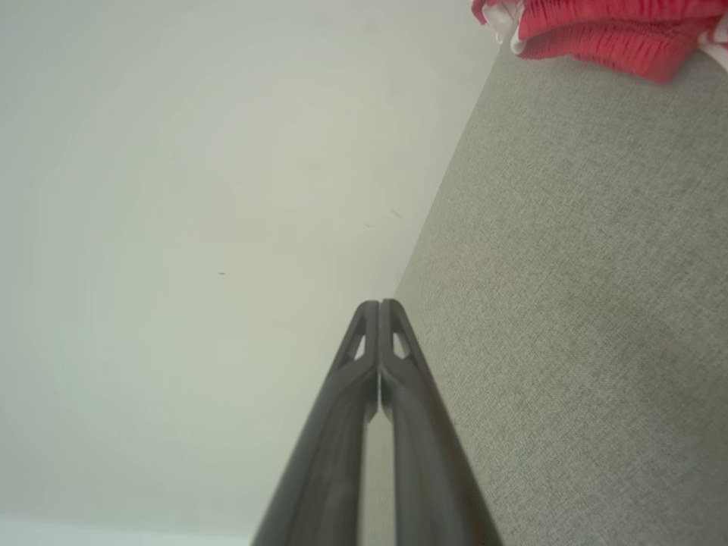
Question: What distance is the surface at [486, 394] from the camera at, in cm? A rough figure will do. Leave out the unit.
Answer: 24

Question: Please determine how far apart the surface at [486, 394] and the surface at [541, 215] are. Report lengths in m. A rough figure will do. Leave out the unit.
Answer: 0.12

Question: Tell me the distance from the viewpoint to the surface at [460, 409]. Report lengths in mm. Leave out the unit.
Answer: 262

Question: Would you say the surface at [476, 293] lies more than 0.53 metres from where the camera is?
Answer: no

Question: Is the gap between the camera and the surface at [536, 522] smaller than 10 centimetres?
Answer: no

